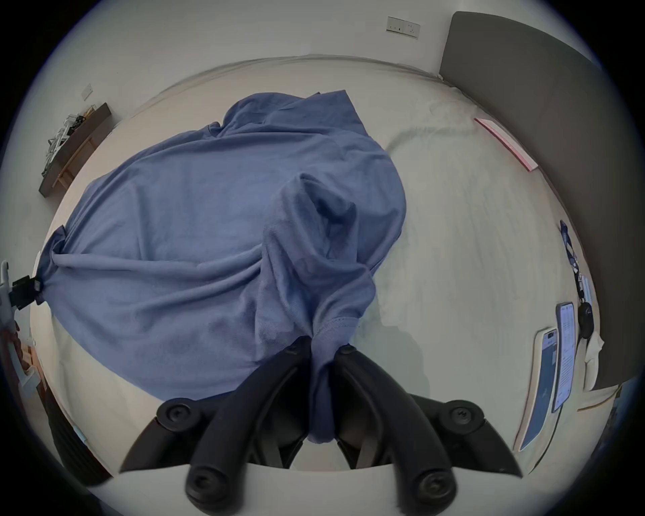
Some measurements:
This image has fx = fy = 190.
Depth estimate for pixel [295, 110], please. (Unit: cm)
20.4 centimetres.
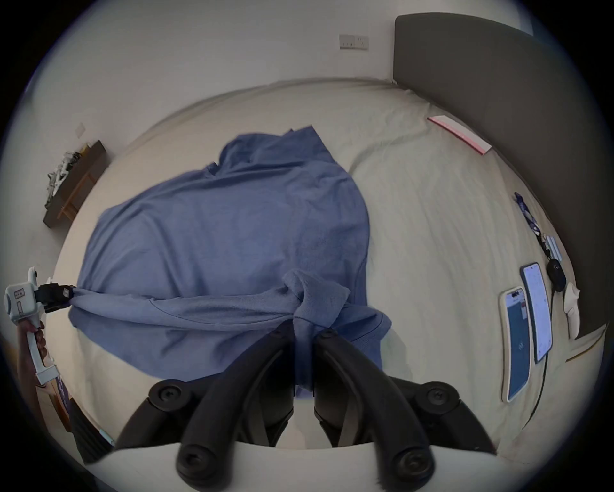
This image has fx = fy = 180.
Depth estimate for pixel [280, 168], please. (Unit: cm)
26.8 centimetres.
